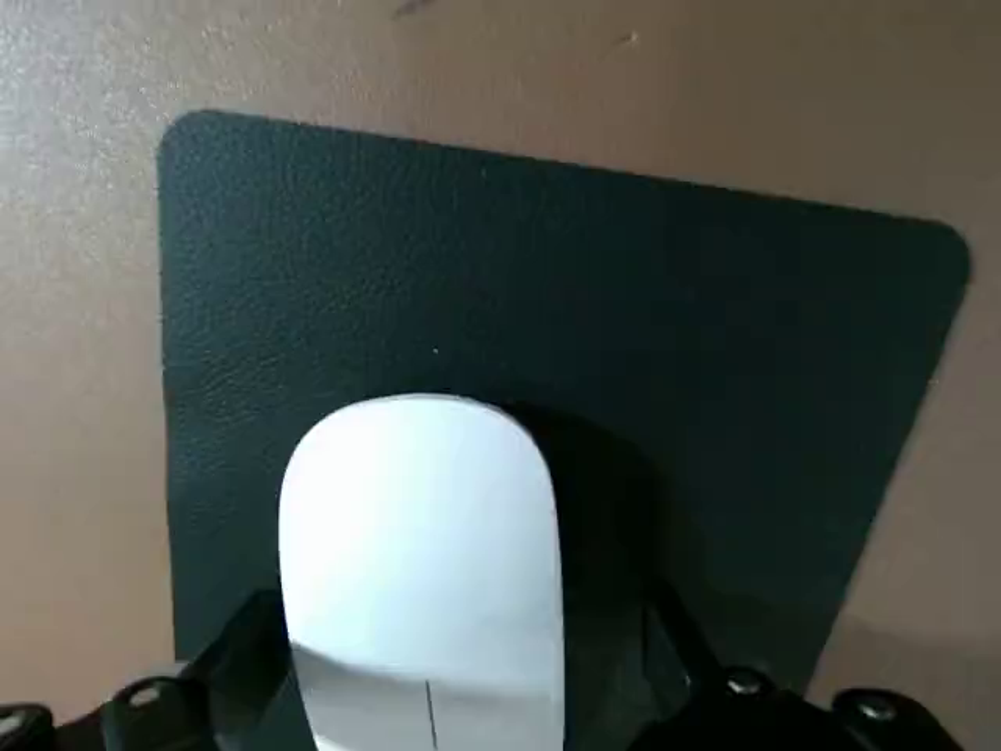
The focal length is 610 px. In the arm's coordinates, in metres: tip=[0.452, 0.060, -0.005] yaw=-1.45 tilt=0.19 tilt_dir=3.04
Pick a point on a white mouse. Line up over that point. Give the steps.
White mouse: at (418, 531)
Where the gripper would land: (469, 590)
Gap right in the picture ≈ -0.005 m
Gap up in the picture ≈ 0.037 m
Picture right, in the arm's axes = (cos(yaw), sin(yaw)) = (cos(-1.45), sin(-1.45)) = (0.121, -0.993)
Picture up, in the arm's axes = (-sin(yaw), cos(yaw)) = (0.993, 0.121)
Move = gap right × picture right + gap up × picture up = -0.005 × (0.121, -0.993) + 0.037 × (0.993, 0.121) = (0.036, 0.009) m
New position = tip + move = (0.452, 0.060) + (0.036, 0.009) = (0.488, 0.069) m
Length of the move = √(0.036² + 0.009²) = 0.037 m
Lined up before the move (within 0.02 m)? 0.037 ≥ 0.02, so no
